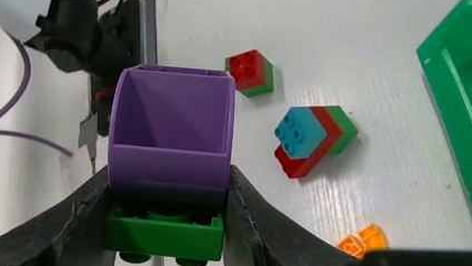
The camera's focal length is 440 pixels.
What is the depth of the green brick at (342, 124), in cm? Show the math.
Real size ≈ 3.6 cm
Edges: (342, 109), (343, 149)
Size in pixels = sqrt((343 - 342)^2 + (149 - 109)^2) = 40 px
Distance from the camera = focal length * real size / size in pixels = 440 * 3.6 / 40 = 39.6 cm
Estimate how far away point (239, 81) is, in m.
0.442
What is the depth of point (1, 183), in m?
0.708
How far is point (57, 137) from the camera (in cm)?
66.2
